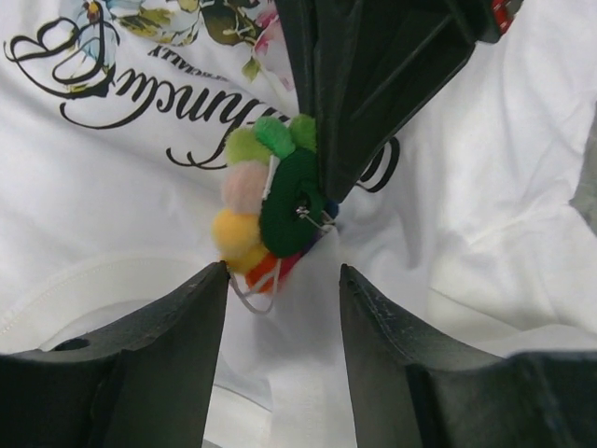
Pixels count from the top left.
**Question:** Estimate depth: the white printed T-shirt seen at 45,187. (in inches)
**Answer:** 8.3 inches

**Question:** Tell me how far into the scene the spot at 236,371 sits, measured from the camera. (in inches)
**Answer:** 7.9 inches

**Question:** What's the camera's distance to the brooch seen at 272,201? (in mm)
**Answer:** 138 millimetres

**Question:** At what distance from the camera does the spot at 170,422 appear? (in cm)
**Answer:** 8.4 centimetres

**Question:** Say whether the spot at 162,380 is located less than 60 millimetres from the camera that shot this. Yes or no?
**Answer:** no

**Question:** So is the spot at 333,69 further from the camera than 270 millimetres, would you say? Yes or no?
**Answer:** no

